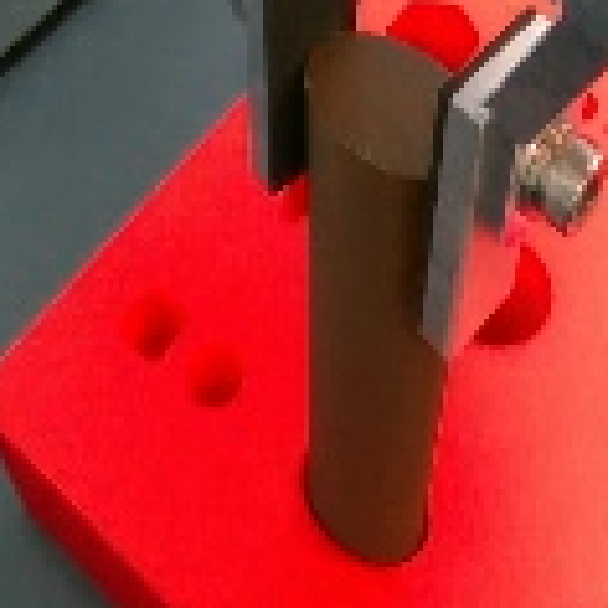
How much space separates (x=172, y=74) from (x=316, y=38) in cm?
24.2

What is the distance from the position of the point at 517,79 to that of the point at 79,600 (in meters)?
0.197

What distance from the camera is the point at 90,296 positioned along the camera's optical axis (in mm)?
253

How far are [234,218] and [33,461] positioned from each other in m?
0.086

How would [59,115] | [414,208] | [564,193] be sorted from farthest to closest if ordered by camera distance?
[59,115], [414,208], [564,193]

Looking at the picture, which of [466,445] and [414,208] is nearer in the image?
[414,208]

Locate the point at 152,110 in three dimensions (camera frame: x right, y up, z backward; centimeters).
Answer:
(-6.8, 6.5, -37.2)

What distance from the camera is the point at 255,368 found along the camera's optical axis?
0.237m

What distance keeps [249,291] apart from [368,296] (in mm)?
100

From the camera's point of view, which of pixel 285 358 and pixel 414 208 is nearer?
pixel 414 208

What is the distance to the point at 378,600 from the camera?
20.0 cm

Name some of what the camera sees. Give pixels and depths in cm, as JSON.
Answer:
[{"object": "red block", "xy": [280, 569], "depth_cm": 20.6}, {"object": "dark brown post", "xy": [368, 285], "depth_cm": 15.4}]

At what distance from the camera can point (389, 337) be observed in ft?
0.531

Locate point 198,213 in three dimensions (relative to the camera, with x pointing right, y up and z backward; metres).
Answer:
(-0.034, 0.022, -0.268)

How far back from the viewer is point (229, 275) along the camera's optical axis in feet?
0.836

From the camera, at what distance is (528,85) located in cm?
11.9

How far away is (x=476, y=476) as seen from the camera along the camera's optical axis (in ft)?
0.707

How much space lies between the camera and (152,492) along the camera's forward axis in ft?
0.717
